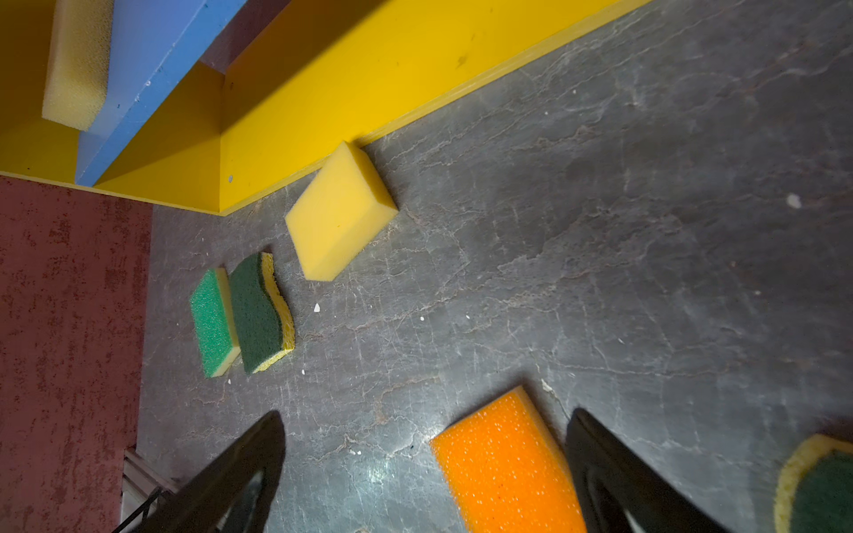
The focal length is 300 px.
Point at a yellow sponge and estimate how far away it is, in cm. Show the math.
Position in the image: (344, 208)
Endpoints: (297, 253), (376, 171)
Apparent size = sqrt((376 - 297)**2 + (253 - 171)**2) = 114 px
Real size ~ 10.0 cm
Distance from the camera = focal length * real size / apparent size = 300 * 10.0 / 114 = 26.3 cm
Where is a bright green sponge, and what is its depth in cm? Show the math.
Position in the image: (211, 296)
Endpoints: (205, 272), (223, 372)
Apparent size = sqrt((223 - 205)**2 + (372 - 272)**2) = 102 px
Real size ~ 12.5 cm
Distance from the camera = focal length * real size / apparent size = 300 * 12.5 / 102 = 36.8 cm
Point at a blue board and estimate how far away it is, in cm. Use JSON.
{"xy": [164, 32], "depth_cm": 17.3}
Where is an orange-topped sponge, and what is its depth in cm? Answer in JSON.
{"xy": [502, 459], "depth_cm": 17.2}
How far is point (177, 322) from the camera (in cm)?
49.1
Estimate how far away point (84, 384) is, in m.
0.548
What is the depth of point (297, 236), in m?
0.277
